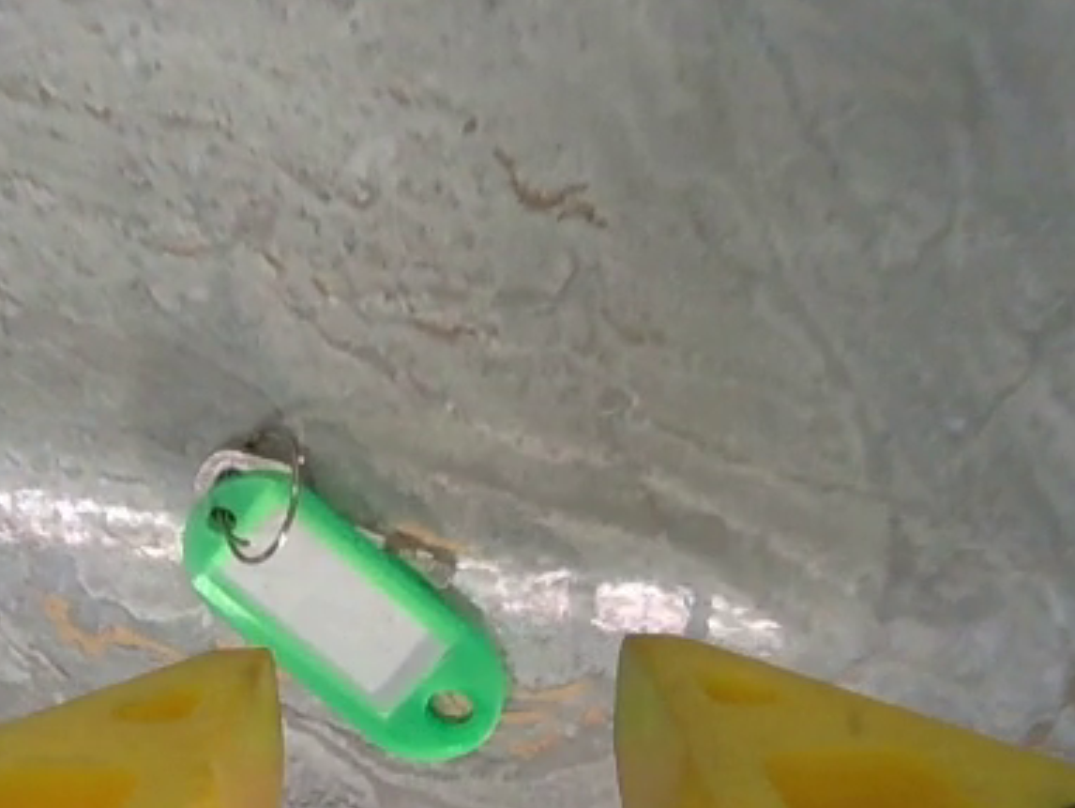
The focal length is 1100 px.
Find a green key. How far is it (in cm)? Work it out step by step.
Location: (344, 632)
Endpoints: (200, 482), (486, 736)
Apparent size = √((486 − 200)² + (736 − 482)²) = 383 px
Actual size ≈ 5.0 cm
Distance = focal length × actual size / apparent size = 1100 × 5.0 / 383 = 14.4 cm
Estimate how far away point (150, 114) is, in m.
0.142
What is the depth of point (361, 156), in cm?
13.9
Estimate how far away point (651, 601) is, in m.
0.141
